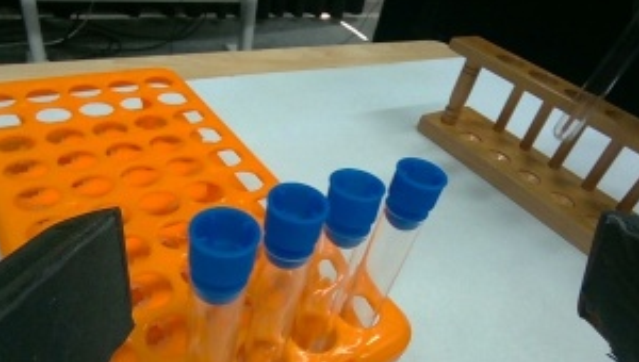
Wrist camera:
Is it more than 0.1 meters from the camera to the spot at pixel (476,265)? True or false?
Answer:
True
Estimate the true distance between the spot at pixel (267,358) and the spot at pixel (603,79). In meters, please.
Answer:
About 0.257 meters
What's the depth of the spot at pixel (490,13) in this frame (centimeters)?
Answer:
About 125.8 centimeters
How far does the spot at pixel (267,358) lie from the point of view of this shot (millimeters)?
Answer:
About 149 millimeters
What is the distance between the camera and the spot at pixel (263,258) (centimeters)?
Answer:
About 12.9 centimeters
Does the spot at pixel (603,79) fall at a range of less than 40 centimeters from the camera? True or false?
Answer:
True
